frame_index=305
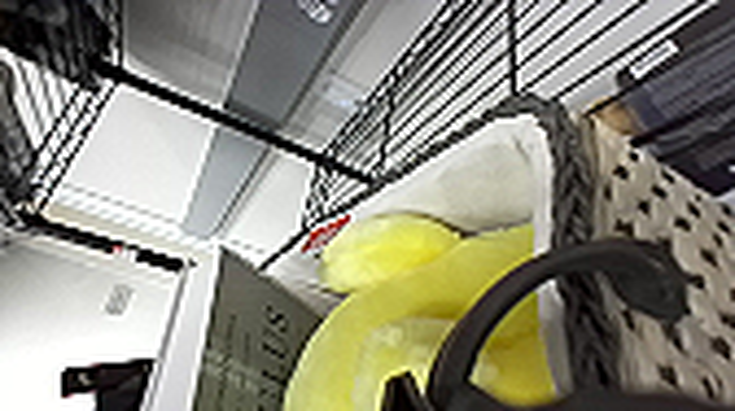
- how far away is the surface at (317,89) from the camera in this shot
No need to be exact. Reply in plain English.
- Its depth is about 754 mm.
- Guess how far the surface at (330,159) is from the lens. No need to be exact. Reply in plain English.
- That's 861 mm.
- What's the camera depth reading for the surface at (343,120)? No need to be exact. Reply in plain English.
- Maybe 825 mm.
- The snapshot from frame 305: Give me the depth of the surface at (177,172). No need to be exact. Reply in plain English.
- Looks like 1155 mm.
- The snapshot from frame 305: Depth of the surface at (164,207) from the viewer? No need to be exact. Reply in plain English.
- It's roughly 1399 mm from the lens.
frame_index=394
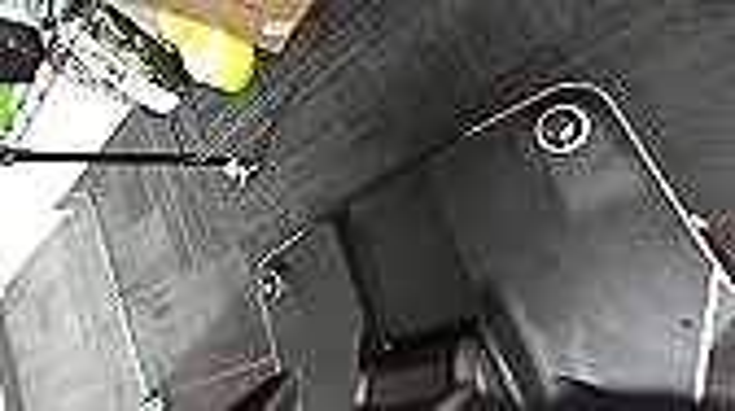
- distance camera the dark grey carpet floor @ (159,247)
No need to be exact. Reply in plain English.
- About 1421 mm.
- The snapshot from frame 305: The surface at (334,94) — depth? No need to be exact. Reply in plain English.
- I'd estimate 760 mm.
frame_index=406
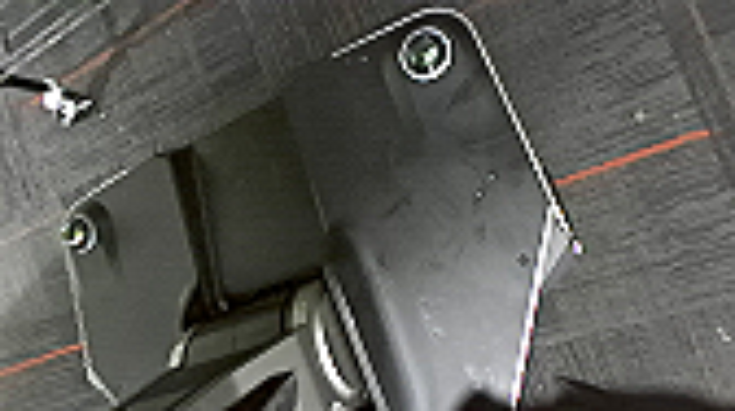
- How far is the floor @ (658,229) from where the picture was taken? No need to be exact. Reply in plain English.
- It's roughly 556 mm from the lens.
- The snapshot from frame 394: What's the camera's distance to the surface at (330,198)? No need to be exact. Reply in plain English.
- I'd estimate 962 mm.
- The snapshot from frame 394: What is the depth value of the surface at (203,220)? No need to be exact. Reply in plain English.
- Its depth is about 1258 mm.
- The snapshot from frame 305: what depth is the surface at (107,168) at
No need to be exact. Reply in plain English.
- 1207 mm or so.
